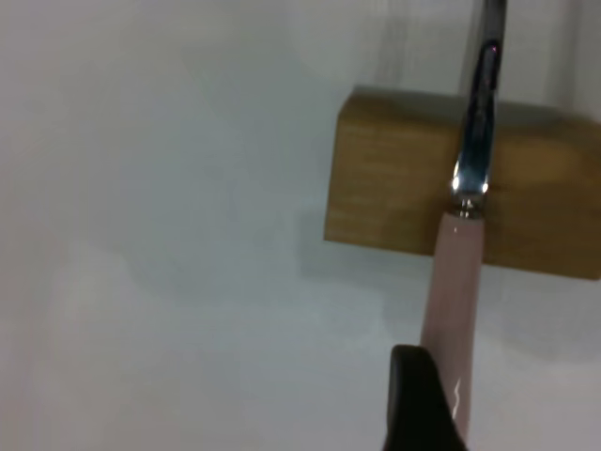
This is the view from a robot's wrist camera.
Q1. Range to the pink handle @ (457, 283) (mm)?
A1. 129

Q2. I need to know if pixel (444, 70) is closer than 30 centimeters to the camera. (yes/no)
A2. Yes.

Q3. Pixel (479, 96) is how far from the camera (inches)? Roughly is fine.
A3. 5

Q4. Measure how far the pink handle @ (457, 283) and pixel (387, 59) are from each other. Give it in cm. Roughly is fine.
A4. 6

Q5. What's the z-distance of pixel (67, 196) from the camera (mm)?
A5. 173

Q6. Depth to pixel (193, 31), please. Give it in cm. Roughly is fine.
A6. 15

